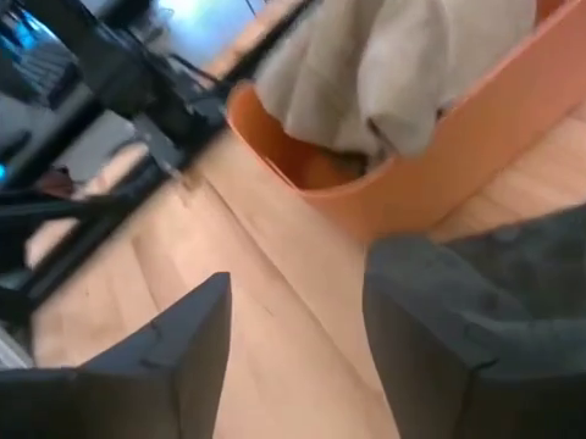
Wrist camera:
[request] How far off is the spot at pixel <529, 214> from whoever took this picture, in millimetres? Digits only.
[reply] 302
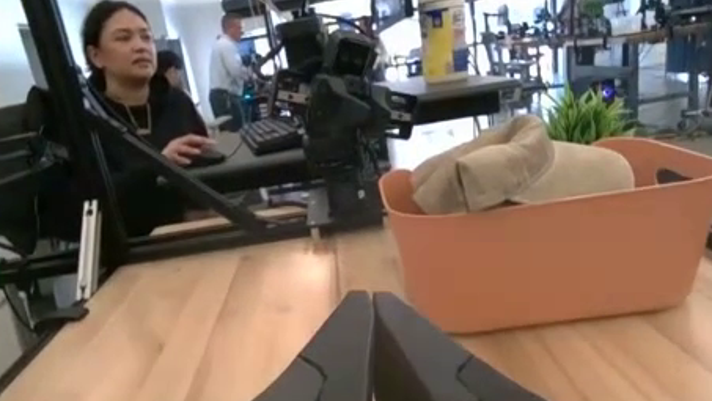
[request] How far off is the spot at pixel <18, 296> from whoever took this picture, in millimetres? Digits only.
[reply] 829
